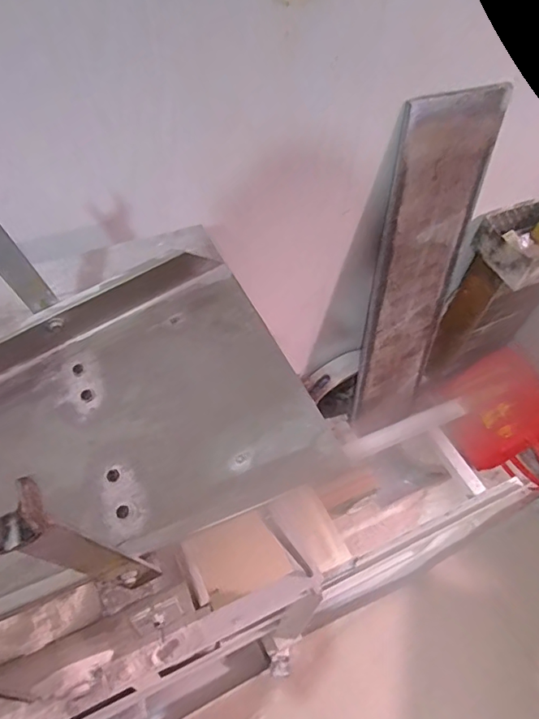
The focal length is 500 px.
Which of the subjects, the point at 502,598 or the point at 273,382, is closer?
the point at 273,382

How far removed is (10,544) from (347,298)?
4.062 ft

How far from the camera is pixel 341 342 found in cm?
156.7

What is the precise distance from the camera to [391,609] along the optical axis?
56.67 inches

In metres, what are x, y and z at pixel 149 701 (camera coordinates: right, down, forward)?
(-0.313, 0.894, 1.303)

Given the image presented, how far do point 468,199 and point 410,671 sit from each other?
1271 millimetres

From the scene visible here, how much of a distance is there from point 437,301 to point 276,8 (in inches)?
37.08

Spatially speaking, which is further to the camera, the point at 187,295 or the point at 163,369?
the point at 187,295

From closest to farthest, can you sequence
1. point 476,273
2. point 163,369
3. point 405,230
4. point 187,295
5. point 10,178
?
1. point 163,369
2. point 187,295
3. point 10,178
4. point 405,230
5. point 476,273

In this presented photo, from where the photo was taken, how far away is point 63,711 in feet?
2.276

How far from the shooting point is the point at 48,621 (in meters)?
0.555

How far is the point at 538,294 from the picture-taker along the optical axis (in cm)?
166.7

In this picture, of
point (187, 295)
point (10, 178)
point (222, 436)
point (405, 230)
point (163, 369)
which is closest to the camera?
point (222, 436)

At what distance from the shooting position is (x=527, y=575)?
5.394 feet

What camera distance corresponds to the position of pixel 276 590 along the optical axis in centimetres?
82.3

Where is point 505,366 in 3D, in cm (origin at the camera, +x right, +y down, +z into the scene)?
(82.3, 2.4, 173.9)

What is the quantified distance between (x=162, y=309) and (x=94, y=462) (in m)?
0.199

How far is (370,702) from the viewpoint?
1343 millimetres

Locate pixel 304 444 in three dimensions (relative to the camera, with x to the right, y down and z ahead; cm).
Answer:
(3.4, 8.2, 48.3)

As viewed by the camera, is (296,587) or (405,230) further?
(405,230)

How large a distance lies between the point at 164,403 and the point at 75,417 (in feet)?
0.322

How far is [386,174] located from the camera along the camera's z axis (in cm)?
108.9

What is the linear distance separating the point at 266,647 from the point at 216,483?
38.87 inches
